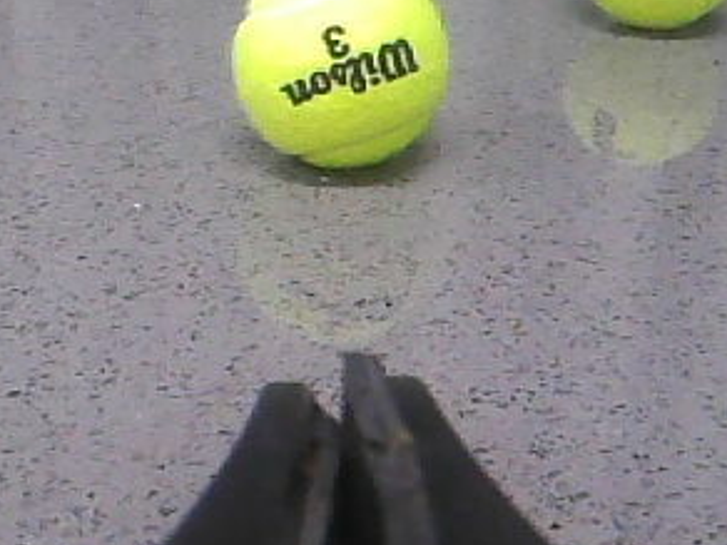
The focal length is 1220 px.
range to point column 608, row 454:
10.3 inches
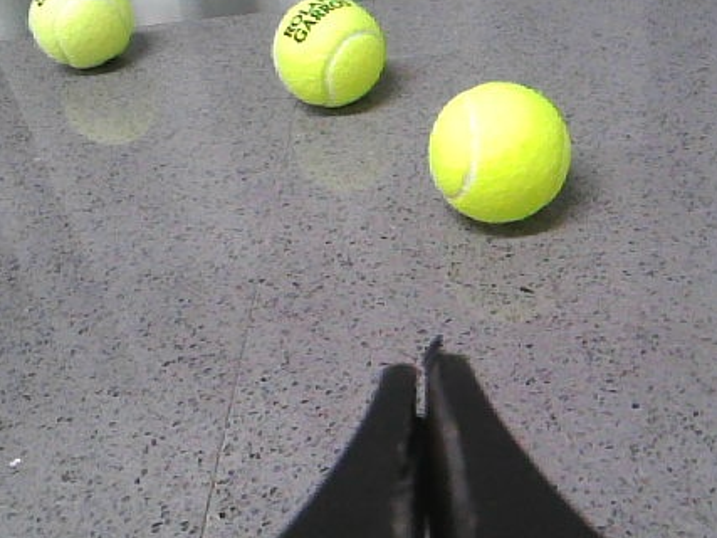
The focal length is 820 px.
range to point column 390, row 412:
3.9 inches
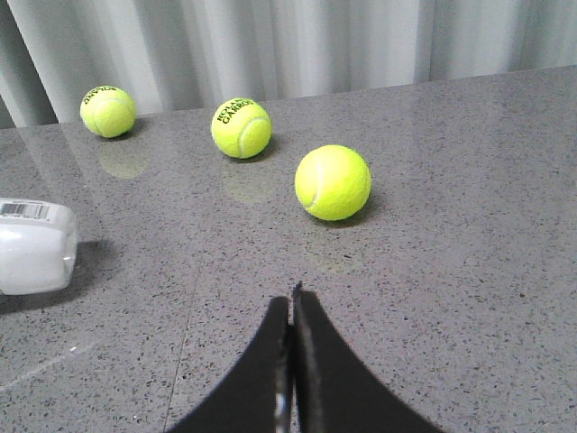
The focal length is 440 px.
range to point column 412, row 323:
11.8 inches
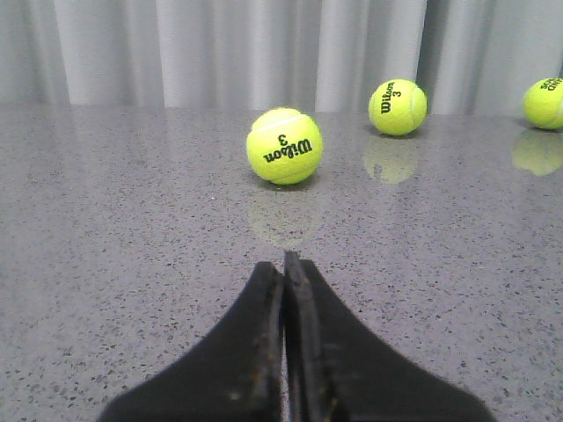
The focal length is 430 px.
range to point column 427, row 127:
22.7 inches
